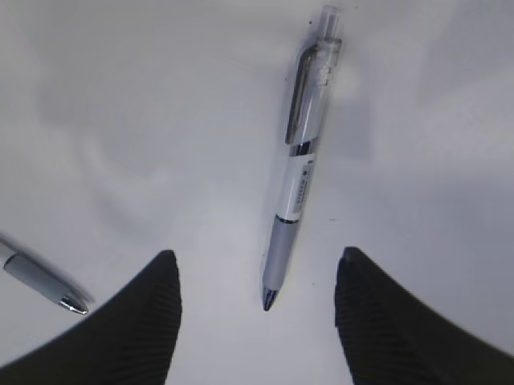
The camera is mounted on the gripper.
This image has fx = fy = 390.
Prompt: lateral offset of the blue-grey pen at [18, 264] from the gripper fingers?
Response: 13.9 centimeters to the left.

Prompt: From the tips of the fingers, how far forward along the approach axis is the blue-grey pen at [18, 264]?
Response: 9.8 centimeters forward.

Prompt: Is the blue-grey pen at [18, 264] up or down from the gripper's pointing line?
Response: Down.

